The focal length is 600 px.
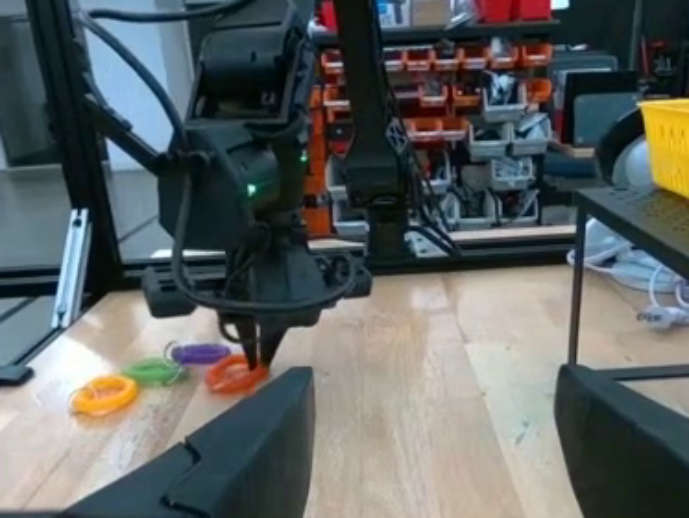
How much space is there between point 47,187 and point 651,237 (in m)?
5.067

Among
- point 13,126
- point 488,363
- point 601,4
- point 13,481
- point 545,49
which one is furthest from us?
point 13,126

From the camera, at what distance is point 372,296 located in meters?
0.689

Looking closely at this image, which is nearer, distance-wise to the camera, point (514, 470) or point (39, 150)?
point (514, 470)

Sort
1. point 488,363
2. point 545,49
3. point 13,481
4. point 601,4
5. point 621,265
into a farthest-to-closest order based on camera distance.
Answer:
1. point 601,4
2. point 545,49
3. point 621,265
4. point 488,363
5. point 13,481

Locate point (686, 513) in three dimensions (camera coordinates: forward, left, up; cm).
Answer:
(6.4, -3.9, -2.9)

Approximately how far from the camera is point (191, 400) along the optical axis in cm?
48.9

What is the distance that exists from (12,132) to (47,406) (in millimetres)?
5126

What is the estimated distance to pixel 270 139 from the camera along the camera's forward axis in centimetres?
40.3

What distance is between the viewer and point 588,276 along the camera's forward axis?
688 mm

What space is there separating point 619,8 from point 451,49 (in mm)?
2964

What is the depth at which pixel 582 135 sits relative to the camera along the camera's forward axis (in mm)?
2189

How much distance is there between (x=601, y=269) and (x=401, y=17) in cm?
180.7

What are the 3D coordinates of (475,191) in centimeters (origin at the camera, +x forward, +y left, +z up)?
(242.9, -54.1, 27.4)

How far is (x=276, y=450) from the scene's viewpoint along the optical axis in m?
0.078

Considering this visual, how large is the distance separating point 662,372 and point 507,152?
191.5 cm

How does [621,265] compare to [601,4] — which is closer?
[621,265]

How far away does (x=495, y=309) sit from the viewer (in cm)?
62.1

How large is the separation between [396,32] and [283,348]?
1907mm

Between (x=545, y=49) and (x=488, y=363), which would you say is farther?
(x=545, y=49)

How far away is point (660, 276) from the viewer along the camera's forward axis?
2.046 feet

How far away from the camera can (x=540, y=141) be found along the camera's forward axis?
2.240 metres

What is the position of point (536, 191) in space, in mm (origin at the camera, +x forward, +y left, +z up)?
(2387, -781, 271)
